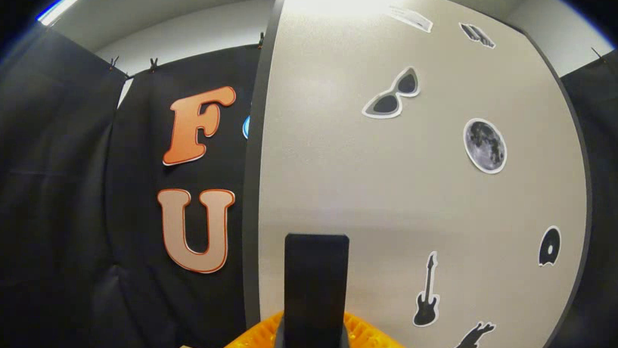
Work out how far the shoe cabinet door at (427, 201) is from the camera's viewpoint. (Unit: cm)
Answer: about 16.1 cm
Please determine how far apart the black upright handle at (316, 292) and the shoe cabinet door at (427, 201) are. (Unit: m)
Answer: about 0.105 m
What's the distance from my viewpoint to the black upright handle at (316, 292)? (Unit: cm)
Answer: about 11.6 cm
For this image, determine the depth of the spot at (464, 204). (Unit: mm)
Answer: about 159 mm
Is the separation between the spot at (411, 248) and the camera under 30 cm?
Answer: yes
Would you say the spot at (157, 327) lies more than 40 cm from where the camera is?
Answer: yes
